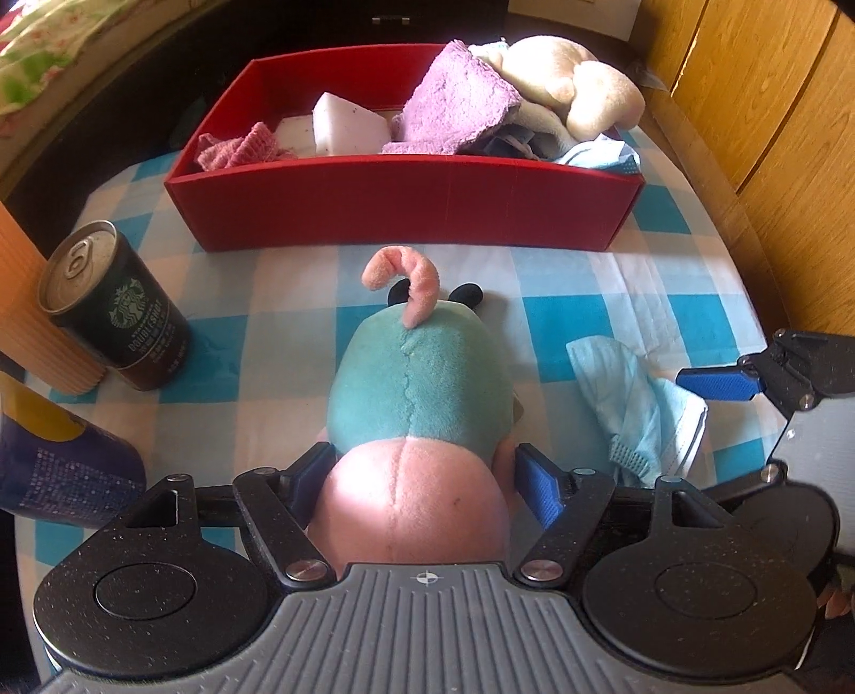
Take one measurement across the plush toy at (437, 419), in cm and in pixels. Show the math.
True span ≈ 6.5 cm
Edge pixels: (328, 405), (510, 429)
Apparent span = √((510 − 328)² + (429 − 405)²) = 184 px
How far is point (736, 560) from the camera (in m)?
0.05
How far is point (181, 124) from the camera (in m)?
0.53
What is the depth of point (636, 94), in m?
0.18
